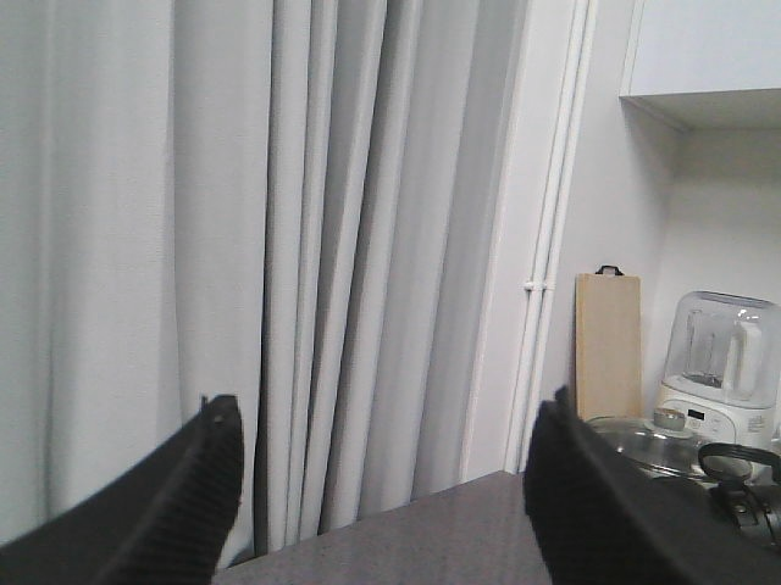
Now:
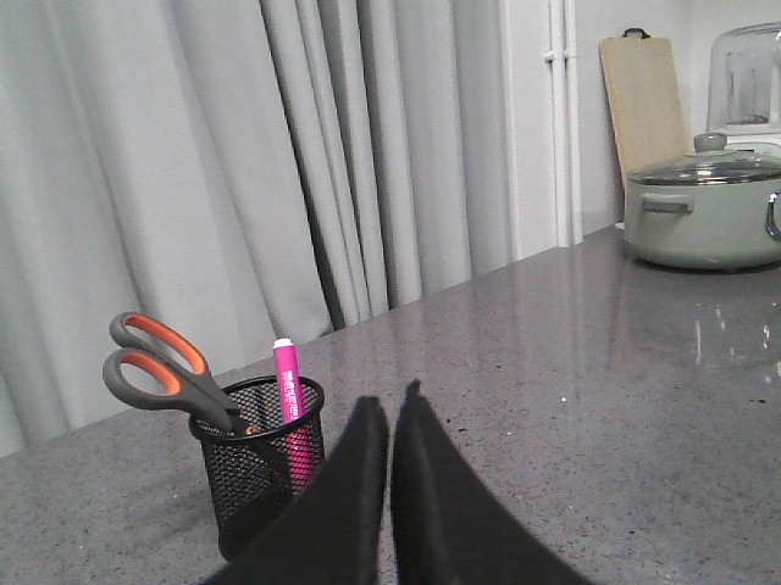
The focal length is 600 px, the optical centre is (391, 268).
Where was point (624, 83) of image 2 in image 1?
[593, 317]
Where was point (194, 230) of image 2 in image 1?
[132, 446]
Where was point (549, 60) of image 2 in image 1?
[528, 289]
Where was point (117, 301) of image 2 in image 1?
[24, 514]
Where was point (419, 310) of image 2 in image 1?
[349, 545]
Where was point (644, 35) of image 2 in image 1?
[618, 273]
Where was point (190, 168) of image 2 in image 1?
[148, 381]
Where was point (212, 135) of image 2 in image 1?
[182, 340]
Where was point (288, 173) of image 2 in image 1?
[250, 383]
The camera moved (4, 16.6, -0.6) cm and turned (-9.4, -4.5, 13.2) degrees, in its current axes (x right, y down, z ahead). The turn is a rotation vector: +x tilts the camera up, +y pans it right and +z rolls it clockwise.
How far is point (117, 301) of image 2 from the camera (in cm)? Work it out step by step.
In image 1: (24, 514)
Lens distortion: small
Without the rotation = (24, 514) rotated by (9.4, 4.5, -13.2) degrees = (152, 462)
Disparity in y = 462 - 301 = 161 px
Pixels from centre = 462 - 268 = 194 px
Depth = (focal length * move down - pixels from centre * move ahead) / disparity = (600 * 16.6 - 194 * (-0.6)) / 161 = (9960 - (-116.4)) / 161 = 10076.4 / 161 = 62.6 cm
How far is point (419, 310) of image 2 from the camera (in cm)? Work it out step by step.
In image 1: (349, 545)
Lens distortion: small
Without the rotation = (349, 545) rotated by (9.4, 4.5, -13.2) degrees = (447, 431)
Disparity in y = 431 - 310 = 121 px
Pixels from centre = 431 - 268 = 163 px
Depth = (focal length * move down - pixels from centre * move ahead) / disparity = (600 * 16.6 - 163 * (-0.6)) / 121 = (9960 - (-97.8)) / 121 = 10057.8 / 121 = 83.1 cm
